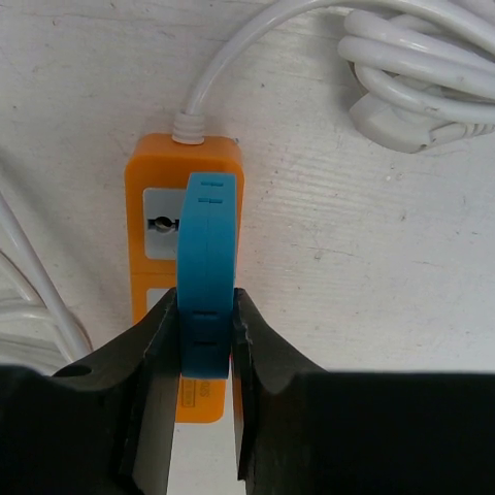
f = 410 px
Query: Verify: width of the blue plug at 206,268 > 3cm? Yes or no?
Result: No.
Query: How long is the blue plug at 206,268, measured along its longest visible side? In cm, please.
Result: 6.9cm.
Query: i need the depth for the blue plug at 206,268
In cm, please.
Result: 11.5cm.
